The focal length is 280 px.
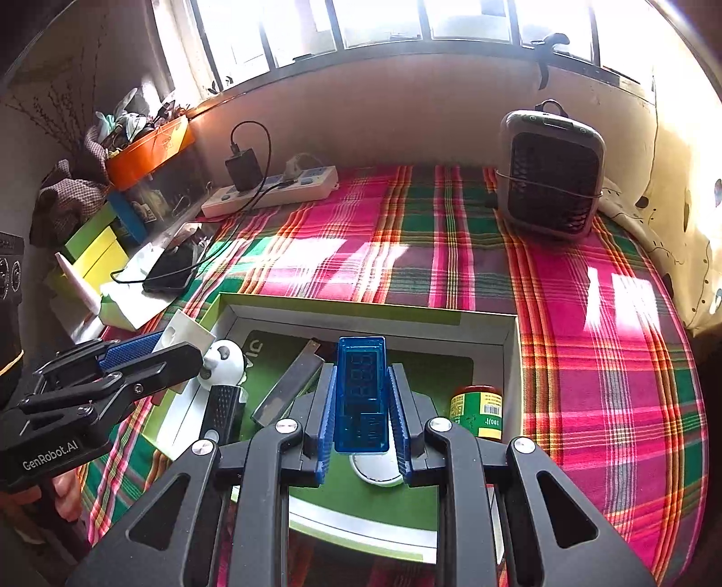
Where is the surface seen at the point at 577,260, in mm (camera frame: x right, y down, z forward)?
(232, -45, 225)

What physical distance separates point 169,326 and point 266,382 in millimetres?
92

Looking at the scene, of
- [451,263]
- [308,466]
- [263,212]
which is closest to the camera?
[308,466]

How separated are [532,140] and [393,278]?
19.6cm

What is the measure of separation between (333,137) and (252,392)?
436mm

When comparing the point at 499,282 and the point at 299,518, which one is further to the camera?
the point at 499,282

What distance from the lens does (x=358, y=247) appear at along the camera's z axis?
29.4cm

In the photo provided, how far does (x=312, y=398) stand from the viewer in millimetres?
96

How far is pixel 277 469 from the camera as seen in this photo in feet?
0.201

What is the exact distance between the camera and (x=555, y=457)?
0.401ft

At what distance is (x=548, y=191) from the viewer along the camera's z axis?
0.705 ft

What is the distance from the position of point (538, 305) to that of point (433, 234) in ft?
0.445

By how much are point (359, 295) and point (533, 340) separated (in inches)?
5.97

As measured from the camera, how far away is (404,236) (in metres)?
0.293

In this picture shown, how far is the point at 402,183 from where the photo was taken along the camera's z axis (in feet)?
1.255

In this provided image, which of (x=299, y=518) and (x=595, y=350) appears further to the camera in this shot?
(x=595, y=350)

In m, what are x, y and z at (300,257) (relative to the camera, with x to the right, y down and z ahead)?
(-0.064, -0.050, 0.297)

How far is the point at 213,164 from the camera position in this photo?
1.765 feet

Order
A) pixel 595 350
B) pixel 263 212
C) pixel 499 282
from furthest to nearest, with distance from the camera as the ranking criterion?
pixel 263 212, pixel 499 282, pixel 595 350

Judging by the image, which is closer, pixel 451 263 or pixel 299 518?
pixel 299 518

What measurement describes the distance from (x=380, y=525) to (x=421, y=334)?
0.428ft

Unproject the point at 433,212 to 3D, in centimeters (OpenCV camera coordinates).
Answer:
(9.1, -11.0, 31.8)

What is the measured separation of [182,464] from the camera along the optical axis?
0.056 metres
